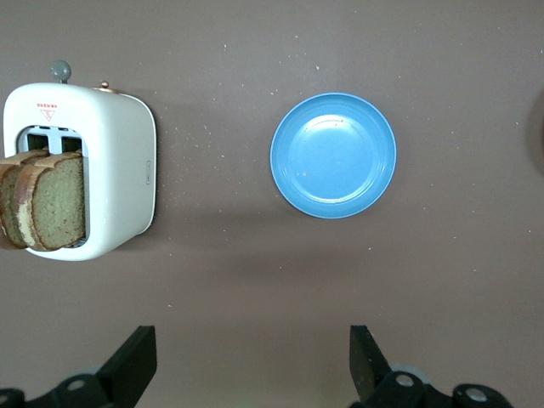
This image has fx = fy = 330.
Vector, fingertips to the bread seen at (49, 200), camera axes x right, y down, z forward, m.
(-0.236, -0.070, 0.192)
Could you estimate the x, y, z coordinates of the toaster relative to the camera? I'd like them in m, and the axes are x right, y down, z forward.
(-0.207, -0.102, 0.394)
